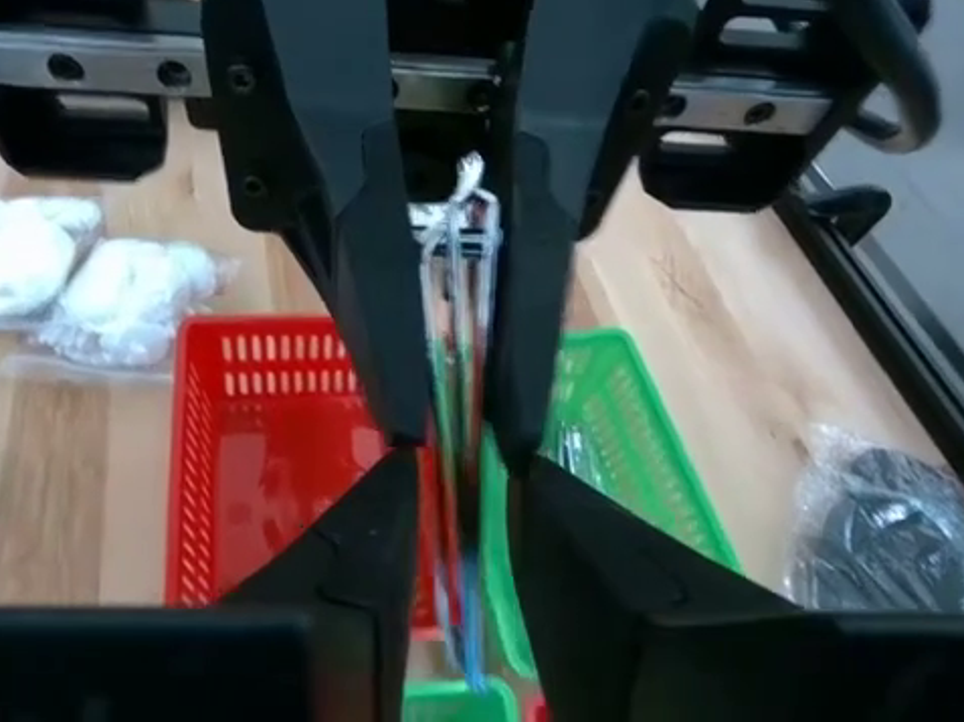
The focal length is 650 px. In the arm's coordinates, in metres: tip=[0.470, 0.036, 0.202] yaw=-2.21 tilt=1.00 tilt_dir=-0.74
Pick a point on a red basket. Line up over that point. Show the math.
Red basket: at (275, 439)
Going straight down, the gripper lands at: (464, 474)
Offset right in the picture ≈ -0.046 m
Offset up in the picture ≈ 0.119 m
Picture right, in the arm's axes = (cos(yaw), sin(yaw)) = (cos(-2.21), sin(-2.21)) = (-0.597, -0.803)
Picture up, in the arm's axes = (-sin(yaw), cos(yaw)) = (0.803, -0.597)
Move = offset right × picture right + offset up × picture up = -0.046 × (-0.597, -0.803) + 0.119 × (0.803, -0.597) = (0.123, -0.034) m
Target = tip + move = (0.470, 0.036) + (0.123, -0.034) = (0.593, 0.002) m
Distance to move = √(0.123² + (-0.034)²) = 0.128 m
Lined up before moving (within 0.02 m)? 0.128 ≥ 0.02, so no
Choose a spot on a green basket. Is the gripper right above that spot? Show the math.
Green basket: at (605, 391)
Going straight down, the gripper lands at: (464, 474)
Offset right in the picture ≈ 0.131 m
Offset up in the picture ≈ 0.155 m
Picture right, in the arm's axes = (cos(yaw), sin(yaw)) = (cos(-2.21), sin(-2.21)) = (-0.597, -0.803)
Picture up, in the arm's axes = (-sin(yaw), cos(yaw)) = (0.803, -0.597)
Move = offset right × picture right + offset up × picture up = 0.131 × (-0.597, -0.803) + 0.155 × (0.803, -0.597) = (0.046, -0.198) m
Target = tip + move = (0.470, 0.036) + (0.046, -0.198) = (0.516, -0.162) m
Distance to move = √(0.046² + (-0.198)²) = 0.203 m
Lined up (within 0.02 m)? 0.203 ≥ 0.02, so no
